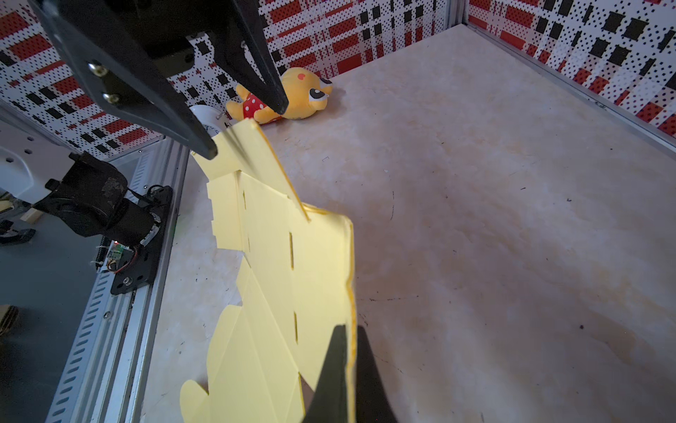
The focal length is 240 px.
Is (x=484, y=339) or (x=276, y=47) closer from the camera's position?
(x=484, y=339)

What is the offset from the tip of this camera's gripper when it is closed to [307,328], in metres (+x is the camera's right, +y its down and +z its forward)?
(-0.018, 0.008, 0.029)

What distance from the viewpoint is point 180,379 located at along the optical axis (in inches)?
11.49

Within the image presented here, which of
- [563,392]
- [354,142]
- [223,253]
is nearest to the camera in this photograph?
[563,392]

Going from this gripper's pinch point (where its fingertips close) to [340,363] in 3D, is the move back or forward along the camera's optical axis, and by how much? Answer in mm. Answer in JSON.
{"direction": "back", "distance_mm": 22}

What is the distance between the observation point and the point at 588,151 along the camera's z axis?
32.1cm

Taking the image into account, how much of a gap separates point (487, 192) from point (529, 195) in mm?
48

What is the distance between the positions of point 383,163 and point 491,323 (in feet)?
0.82

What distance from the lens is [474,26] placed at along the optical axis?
58.4 cm

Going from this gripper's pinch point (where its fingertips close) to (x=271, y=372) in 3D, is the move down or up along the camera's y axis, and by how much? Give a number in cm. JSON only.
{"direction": "down", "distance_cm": 6.7}

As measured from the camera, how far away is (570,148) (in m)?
0.33

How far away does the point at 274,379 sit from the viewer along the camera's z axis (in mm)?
177

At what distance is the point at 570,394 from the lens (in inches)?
8.11

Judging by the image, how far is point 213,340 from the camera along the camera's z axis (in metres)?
0.30

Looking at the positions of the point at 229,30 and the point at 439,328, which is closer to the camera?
the point at 229,30

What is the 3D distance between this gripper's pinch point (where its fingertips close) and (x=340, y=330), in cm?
1.0

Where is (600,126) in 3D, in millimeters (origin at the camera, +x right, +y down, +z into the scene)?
(371, -108, 336)

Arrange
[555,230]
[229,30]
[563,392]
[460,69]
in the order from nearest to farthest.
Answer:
[229,30]
[563,392]
[555,230]
[460,69]

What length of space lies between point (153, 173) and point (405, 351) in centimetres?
62.1

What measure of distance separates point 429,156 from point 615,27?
31.6 cm

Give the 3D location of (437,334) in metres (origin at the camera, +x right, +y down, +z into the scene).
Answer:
(0.103, 0.126, 0.253)

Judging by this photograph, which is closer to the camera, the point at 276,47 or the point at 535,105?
the point at 535,105

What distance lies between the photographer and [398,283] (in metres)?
0.29

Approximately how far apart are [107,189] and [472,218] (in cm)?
51.7

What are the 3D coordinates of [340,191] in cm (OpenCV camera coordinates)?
(0.0, -2.5, 38.7)

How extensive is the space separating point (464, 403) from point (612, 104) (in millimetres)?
485

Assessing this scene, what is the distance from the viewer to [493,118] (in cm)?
39.2
